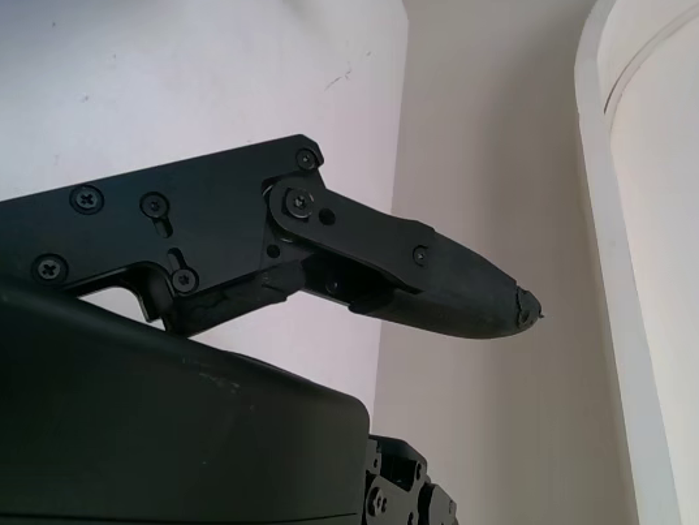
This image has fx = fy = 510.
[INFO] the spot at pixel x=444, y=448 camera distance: 51.6 centimeters
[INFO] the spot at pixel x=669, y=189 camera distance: 53.4 centimeters
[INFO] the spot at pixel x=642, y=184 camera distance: 55.5 centimeters
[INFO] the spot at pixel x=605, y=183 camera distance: 43.4 centimeters
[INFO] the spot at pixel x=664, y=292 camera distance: 50.0 centimeters
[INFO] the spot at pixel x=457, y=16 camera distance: 73.0 centimeters
